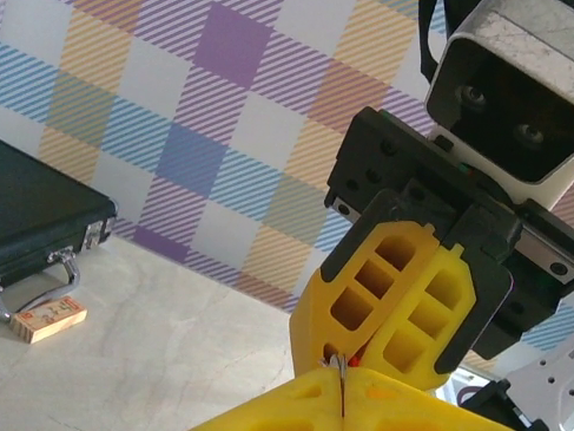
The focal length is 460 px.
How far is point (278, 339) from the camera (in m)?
0.59
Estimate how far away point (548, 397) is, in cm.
40.2
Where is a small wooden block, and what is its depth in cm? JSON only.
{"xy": [51, 318], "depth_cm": 44.3}
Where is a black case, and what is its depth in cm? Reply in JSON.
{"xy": [30, 211], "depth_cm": 48.9}
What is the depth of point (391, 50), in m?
0.62
